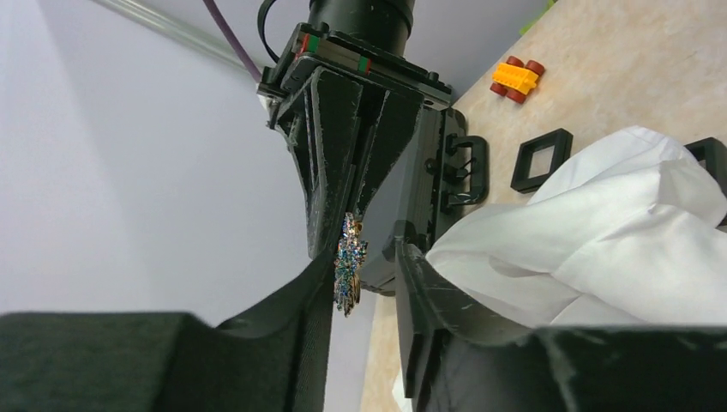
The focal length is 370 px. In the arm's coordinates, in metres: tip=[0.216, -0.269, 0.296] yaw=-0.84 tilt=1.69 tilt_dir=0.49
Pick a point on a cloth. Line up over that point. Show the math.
Cloth: pixel (604, 255)
Spot straight below the gripper: (369, 254)
Error right in the image: about 0.022 m
Error up in the image: about 0.044 m
Image right, in the arm's axes = (cos(yaw), sin(yaw)) = (cos(-0.84), sin(-0.84)) = (0.667, -0.745)
Image up, in the arm's axes = (-sin(yaw), cos(yaw)) = (0.745, 0.667)
Move = error right * image right + error up * image up = 0.022 * (0.667, -0.745) + 0.044 * (0.745, 0.667) = (0.047, 0.013) m
Target = tip + move = (0.216, -0.269) + (0.047, 0.013) = (0.263, -0.256) m
Distance to move = sqrt(0.047^2 + 0.013^2) = 0.049 m
Lined up before the move (within 0.02 m)? 0.049 >= 0.02, so no
